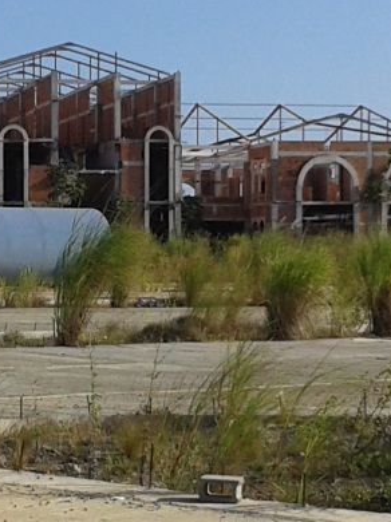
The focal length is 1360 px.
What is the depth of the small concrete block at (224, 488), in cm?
723.0
